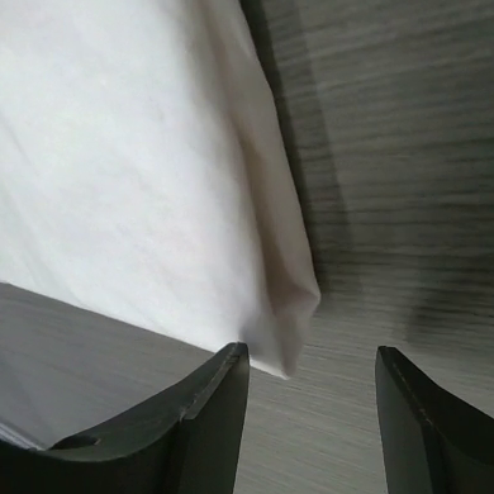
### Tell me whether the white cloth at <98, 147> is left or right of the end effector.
Left

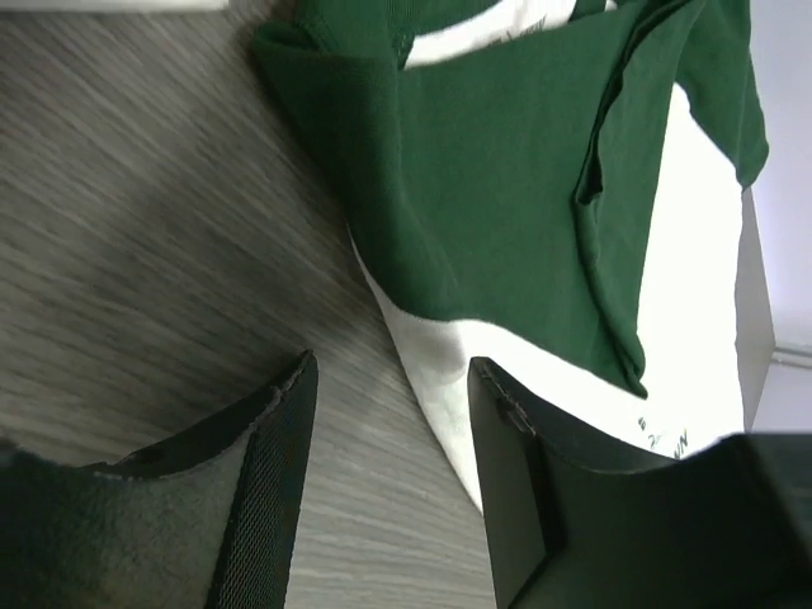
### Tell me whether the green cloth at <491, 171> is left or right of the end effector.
Right

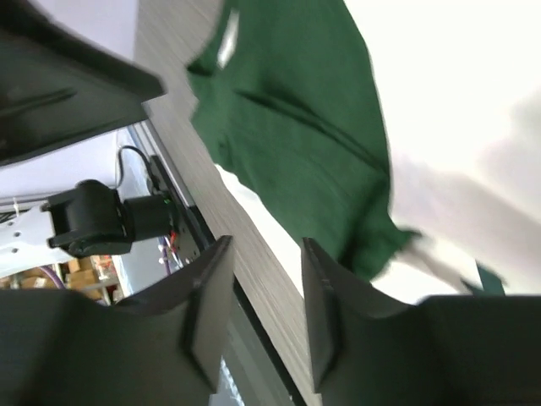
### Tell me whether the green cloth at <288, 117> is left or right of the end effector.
Right

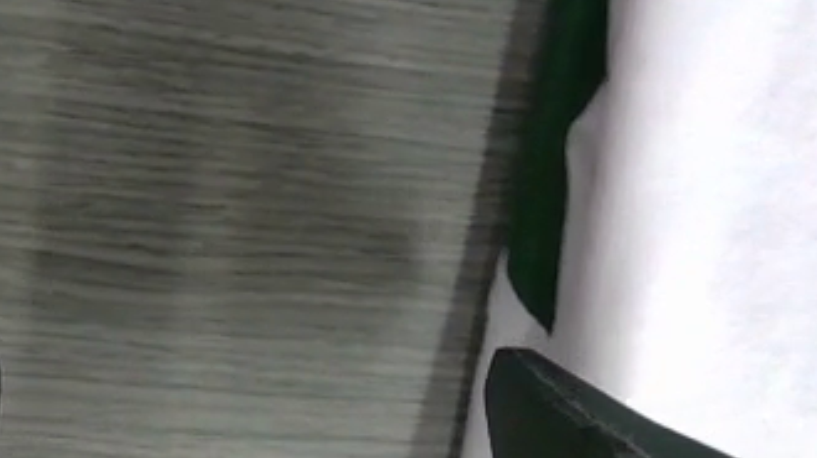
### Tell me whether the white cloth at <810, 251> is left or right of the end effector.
Right

